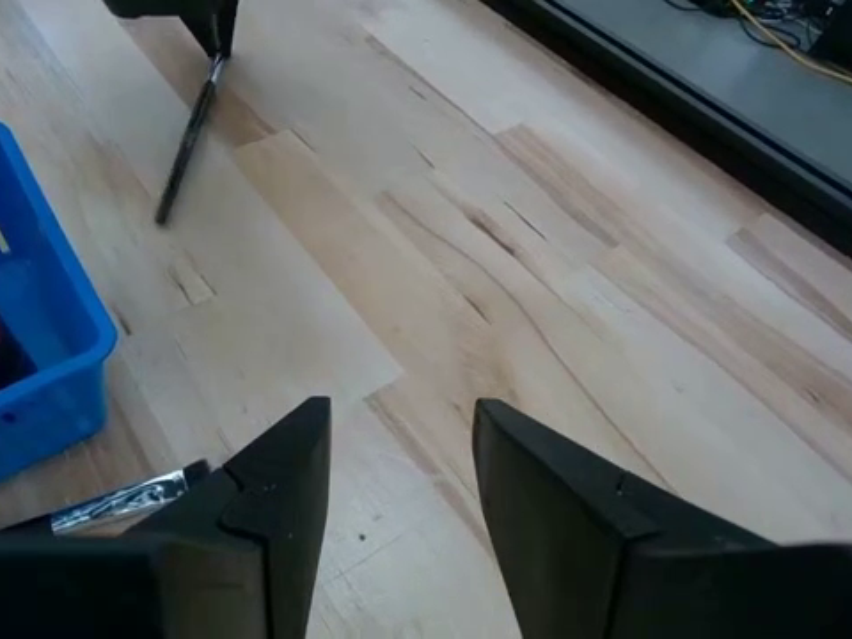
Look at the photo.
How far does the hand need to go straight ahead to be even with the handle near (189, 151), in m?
0.198

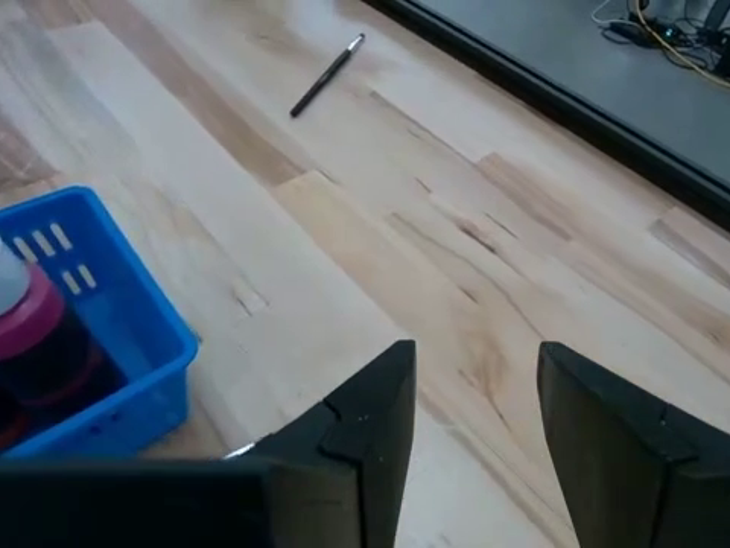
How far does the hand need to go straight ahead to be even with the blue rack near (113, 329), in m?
0.117

